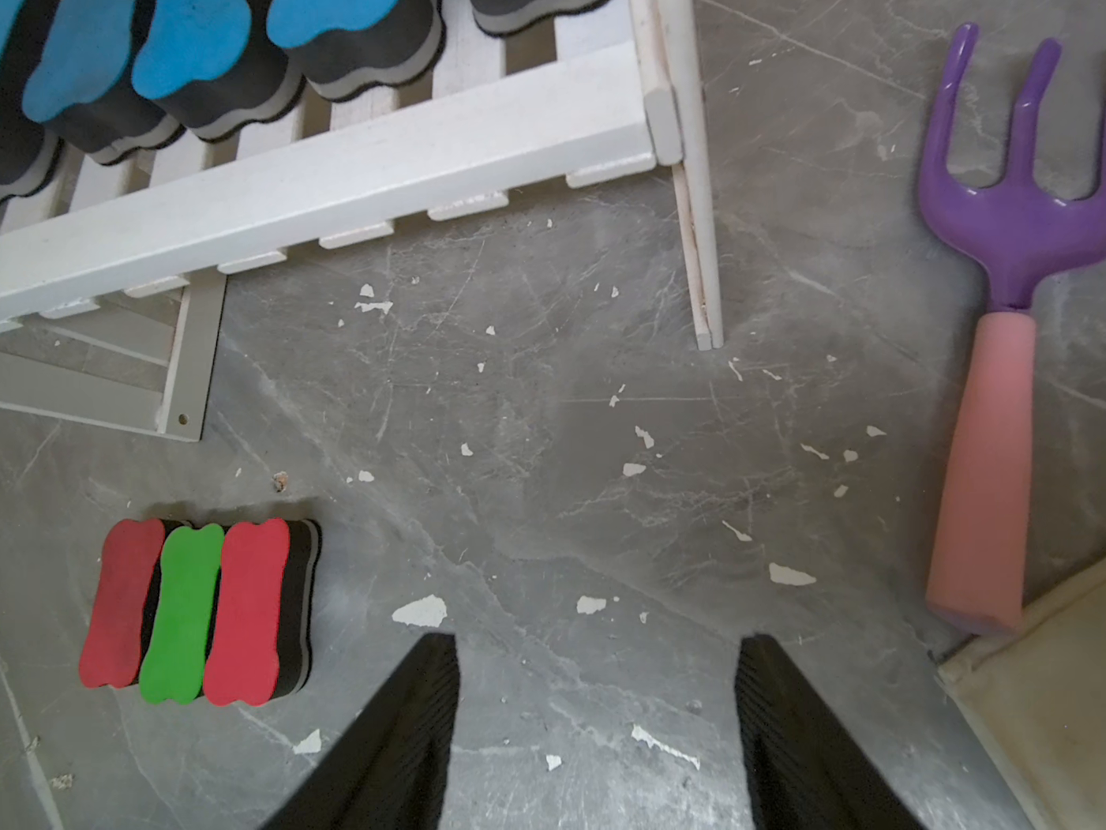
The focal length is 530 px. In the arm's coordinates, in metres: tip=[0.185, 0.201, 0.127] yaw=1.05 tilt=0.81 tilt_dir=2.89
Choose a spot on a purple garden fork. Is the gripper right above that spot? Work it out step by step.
Purple garden fork: at (1018, 211)
Going straight down, the gripper lands at: (675, 597)
Error right in the picture: about 0.141 m
Error up in the picture: about 0.136 m
Picture right, in the arm's axes = (cos(yaw), sin(yaw)) = (cos(1.05), sin(1.05)) = (0.498, 0.867)
Picture up, in the arm's axes = (-sin(yaw), cos(yaw)) = (-0.867, 0.498)
Move = error right * picture right + error up * picture up = 0.141 * (0.498, 0.867) + 0.136 * (-0.867, 0.498) = (-0.048, 0.190) m
New position = tip + move = (0.185, 0.201) + (-0.048, 0.190) = (0.137, 0.391) m
Length of the move = sqrt((-0.048)^2 + 0.190^2) = 0.196 m
Lined up (within 0.02 m)? 0.196 >= 0.02, so no
